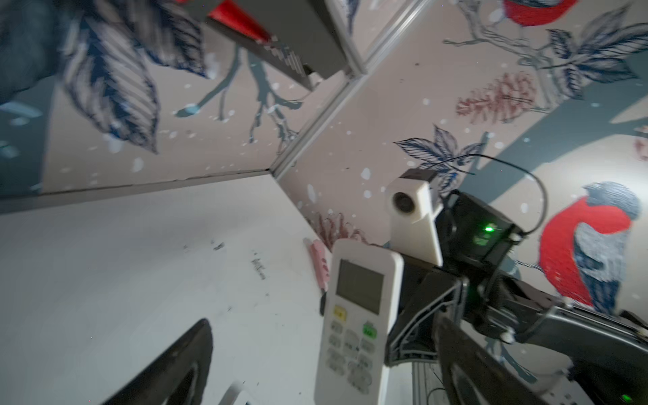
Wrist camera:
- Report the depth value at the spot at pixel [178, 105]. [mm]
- 379 mm
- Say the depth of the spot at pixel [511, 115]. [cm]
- 57 cm
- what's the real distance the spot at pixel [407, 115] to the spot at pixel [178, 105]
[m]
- 0.56 m
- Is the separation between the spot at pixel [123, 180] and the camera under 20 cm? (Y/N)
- N
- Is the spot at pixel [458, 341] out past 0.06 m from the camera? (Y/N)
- Y
